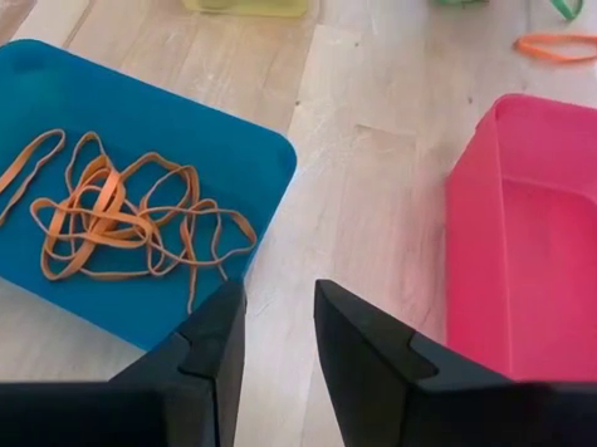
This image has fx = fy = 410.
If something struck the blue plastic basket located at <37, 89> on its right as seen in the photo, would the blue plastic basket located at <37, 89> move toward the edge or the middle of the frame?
the edge
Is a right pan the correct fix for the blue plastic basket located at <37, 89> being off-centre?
no
